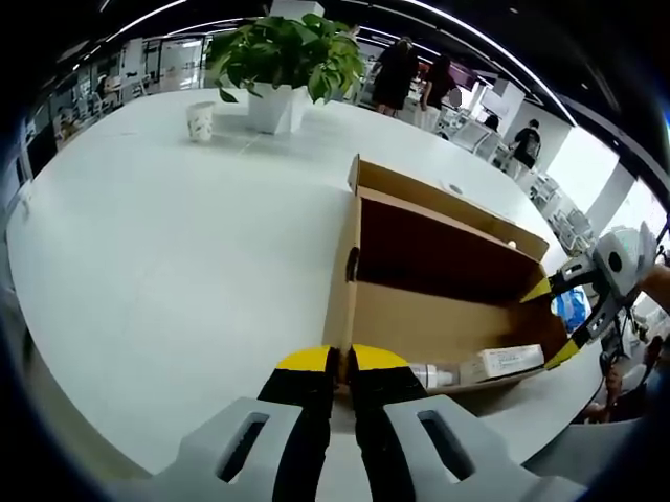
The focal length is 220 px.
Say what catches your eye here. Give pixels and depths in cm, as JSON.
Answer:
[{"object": "white table", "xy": [157, 261], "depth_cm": 18.8}]

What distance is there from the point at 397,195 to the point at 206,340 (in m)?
0.33

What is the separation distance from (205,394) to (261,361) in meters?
0.06

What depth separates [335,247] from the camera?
271 millimetres

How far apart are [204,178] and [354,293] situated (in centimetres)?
32.3

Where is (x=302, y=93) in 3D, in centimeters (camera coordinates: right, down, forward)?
(-9.0, -34.6, 40.1)

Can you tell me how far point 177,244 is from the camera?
211 millimetres

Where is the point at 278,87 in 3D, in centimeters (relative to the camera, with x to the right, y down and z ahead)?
(-12.8, -32.6, 34.7)

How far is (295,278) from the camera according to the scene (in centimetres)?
22.9

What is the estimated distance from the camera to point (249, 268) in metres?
0.22

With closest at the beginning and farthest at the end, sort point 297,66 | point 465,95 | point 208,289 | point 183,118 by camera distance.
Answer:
point 208,289
point 297,66
point 183,118
point 465,95

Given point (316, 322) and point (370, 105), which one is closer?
point (316, 322)

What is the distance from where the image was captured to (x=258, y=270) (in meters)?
0.22

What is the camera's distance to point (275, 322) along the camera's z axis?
0.19 meters

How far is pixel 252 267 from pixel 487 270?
278 mm

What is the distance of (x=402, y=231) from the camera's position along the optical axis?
0.20 metres

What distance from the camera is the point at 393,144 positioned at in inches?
23.41

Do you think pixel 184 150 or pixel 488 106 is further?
pixel 488 106
